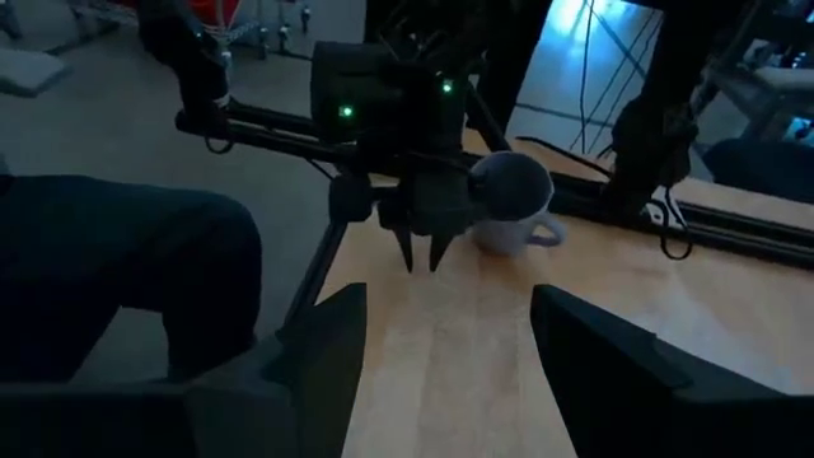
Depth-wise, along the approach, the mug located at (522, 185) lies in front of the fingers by 298 mm.
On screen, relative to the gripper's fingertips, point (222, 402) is lower.
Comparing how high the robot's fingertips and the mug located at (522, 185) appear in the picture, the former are lower.
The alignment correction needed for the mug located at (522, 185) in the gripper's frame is 100 mm to the right and 44 mm down.
